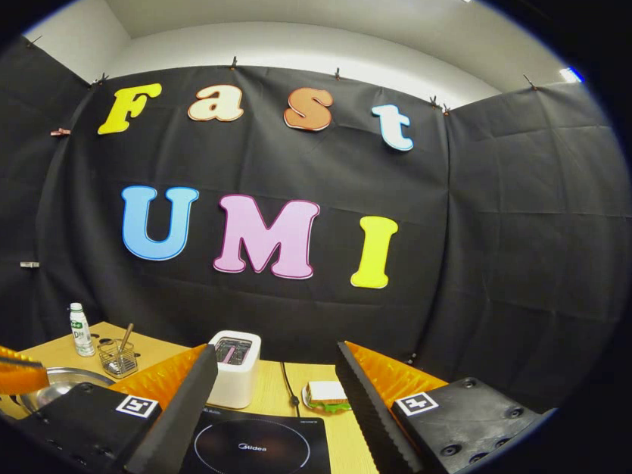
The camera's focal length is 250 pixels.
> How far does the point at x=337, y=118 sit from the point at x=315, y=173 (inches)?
~14.6 inches
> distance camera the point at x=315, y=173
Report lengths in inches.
~38.2 inches
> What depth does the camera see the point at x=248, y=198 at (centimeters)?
~89.9 centimeters
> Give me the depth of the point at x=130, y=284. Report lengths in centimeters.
~75.6 centimeters
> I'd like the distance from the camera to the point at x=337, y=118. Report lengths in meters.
~1.043 meters
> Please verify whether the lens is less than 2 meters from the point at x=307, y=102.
yes
